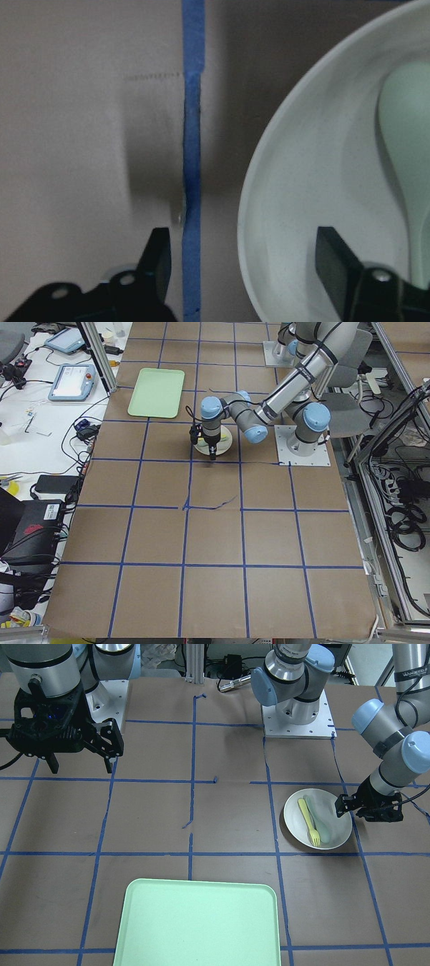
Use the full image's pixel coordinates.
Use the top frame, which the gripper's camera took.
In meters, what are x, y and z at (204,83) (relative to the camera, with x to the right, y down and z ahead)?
(-0.006, -0.040, 0.173)

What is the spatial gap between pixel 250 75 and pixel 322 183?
73mm

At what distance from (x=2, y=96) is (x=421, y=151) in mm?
219

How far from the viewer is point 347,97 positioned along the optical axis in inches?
6.82

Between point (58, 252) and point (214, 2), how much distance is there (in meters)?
0.165

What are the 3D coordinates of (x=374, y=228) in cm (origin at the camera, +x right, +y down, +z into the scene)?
(9.5, 4.1, 19.9)

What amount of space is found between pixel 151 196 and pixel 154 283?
8.1 cm

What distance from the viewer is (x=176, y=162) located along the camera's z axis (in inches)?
7.31

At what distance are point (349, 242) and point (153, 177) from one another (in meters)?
0.123

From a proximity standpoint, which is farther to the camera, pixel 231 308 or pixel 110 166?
pixel 231 308

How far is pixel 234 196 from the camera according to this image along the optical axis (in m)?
0.192

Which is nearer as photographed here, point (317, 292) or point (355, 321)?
point (355, 321)

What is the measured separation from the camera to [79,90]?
173 millimetres

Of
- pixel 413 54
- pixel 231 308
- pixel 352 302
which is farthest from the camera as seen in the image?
pixel 231 308

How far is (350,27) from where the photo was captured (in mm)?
167

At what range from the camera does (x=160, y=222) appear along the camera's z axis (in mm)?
196

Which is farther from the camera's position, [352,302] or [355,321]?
[352,302]

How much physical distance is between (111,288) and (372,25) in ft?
0.504

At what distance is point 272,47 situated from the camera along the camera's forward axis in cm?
16.9

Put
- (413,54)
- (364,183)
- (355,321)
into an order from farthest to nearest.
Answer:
(364,183), (413,54), (355,321)

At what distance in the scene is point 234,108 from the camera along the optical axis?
177mm

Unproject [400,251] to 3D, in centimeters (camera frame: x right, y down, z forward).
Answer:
(11.4, 5.6, 20.4)

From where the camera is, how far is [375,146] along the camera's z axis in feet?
0.603
